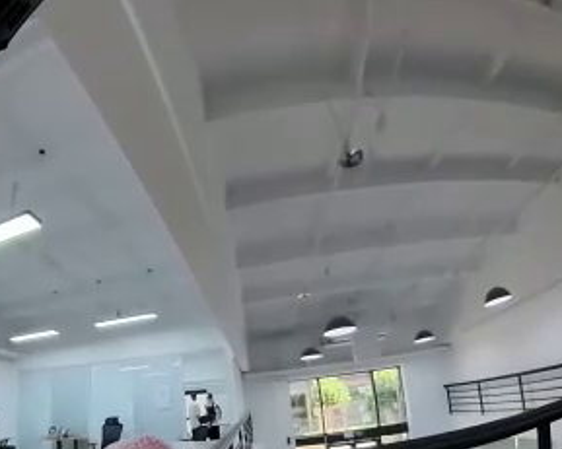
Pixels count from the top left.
Question: Report the depth value at the spot at column 164, row 327. [m] Round it. Use a full sentence.
Answer: From the lens, the spot at column 164, row 327 is about 5.7 m away.

Question: Find the depth of the spot at column 382, row 208. [m] Round it. Use a full sentence.
Answer: The distance between the lens and the spot at column 382, row 208 is 5.1 m.

Question: Which is at less depth: the spot at column 247, row 212 or the spot at column 284, row 290? Use a full sentence.
Answer: Of the spot at column 247, row 212 and the spot at column 284, row 290, the camera is closer to the spot at column 247, row 212.

Question: Give me the depth of the spot at column 314, row 113. [m] Round it. Use a full sentence.
Answer: The spot at column 314, row 113 sits 3.3 m from the camera.

Question: If I'm looking through this camera, how far away is the spot at column 343, row 216 in m? Round it. Use a full sentence.
Answer: As far as I can tell, the spot at column 343, row 216 is 5.1 m from the camera.

Question: How far does the camera sit from the spot at column 393, row 374 in m? Round it. Use a full sentence.
Answer: The range from the camera to the spot at column 393, row 374 is 7.4 m.

